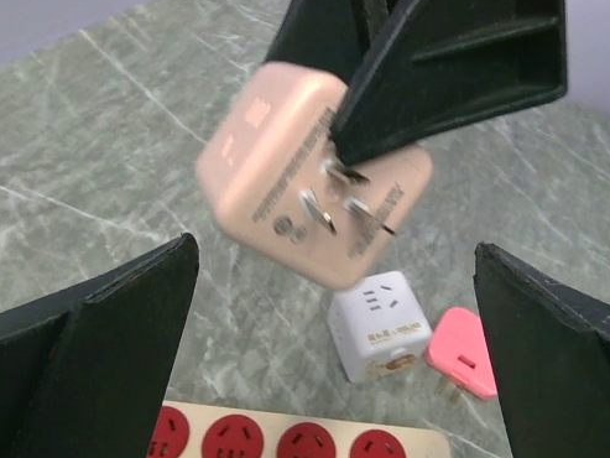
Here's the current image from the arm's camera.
- If someone looked at this image through the back of the sheet, on which side of the white cube at (381, 332) would they see the power strip, left or right?
= right
- Trimming the picture from its right side, which would disappear sooner: the power strip or the white cube at (381, 332)?
= the white cube
